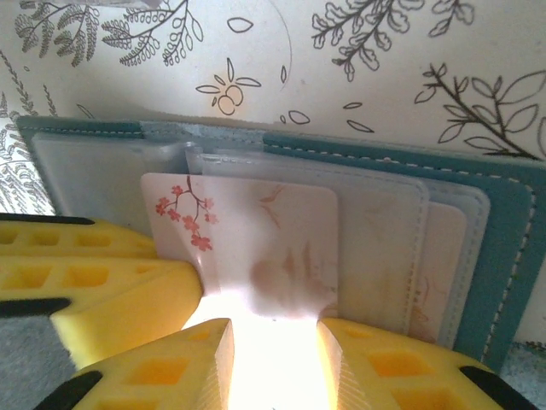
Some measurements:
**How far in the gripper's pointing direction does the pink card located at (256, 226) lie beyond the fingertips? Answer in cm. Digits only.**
0.6

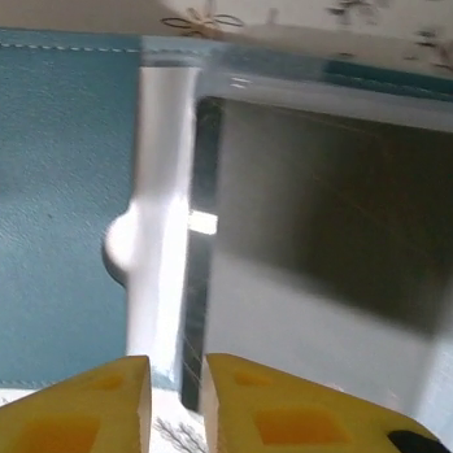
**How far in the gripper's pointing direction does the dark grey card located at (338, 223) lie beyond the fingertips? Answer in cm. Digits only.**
1.6

